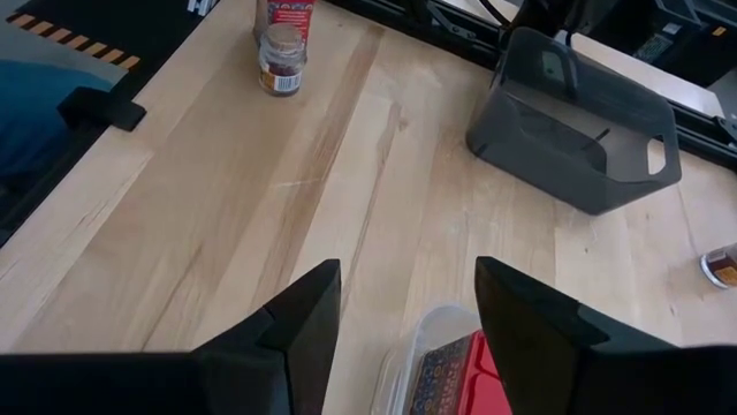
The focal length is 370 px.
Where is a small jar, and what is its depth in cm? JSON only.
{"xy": [282, 53], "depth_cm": 32.9}
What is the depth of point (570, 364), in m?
0.063
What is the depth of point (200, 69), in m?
0.362
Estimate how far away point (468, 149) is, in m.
0.407
